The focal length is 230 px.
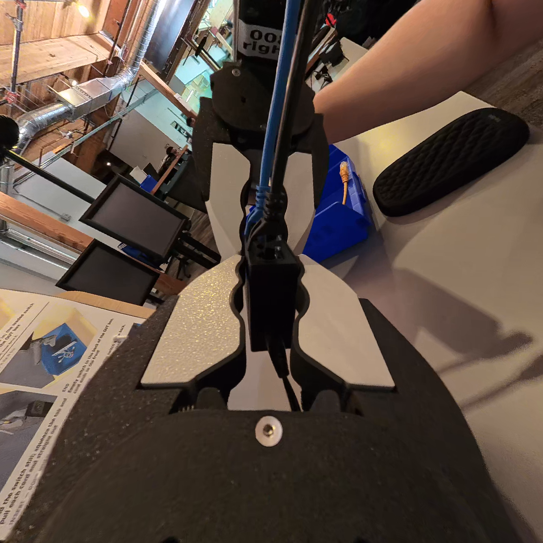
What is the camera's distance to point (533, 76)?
1092 millimetres

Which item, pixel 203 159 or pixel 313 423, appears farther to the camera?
pixel 203 159

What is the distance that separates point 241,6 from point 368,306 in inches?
6.35

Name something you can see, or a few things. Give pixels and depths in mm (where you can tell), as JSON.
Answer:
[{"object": "blue cord", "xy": [273, 117]}, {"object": "orange cord", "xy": [345, 180]}, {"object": "white table", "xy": [440, 264], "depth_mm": 277}, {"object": "black switch", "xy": [270, 293], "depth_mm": 112}, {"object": "black cord", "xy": [293, 88]}, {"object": "blue bin", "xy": [338, 229], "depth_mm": 367}]

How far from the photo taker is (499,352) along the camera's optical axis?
7.94 inches

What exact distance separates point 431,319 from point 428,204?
0.582ft

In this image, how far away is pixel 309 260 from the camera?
12.0 centimetres

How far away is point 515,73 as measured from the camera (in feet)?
3.828

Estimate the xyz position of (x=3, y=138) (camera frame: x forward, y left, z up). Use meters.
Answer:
(1.443, 1.699, 0.844)

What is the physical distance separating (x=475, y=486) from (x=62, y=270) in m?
4.770

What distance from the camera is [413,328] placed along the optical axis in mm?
263

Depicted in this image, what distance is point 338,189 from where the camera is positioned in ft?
1.696

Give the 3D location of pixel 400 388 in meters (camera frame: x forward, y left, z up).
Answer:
(0.062, -0.035, -0.032)

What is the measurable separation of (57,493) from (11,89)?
4.670 m

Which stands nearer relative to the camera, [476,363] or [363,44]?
[476,363]

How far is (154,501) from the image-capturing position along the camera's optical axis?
0.131ft

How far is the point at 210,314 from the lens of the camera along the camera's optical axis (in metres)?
0.085

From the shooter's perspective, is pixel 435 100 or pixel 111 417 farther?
pixel 435 100
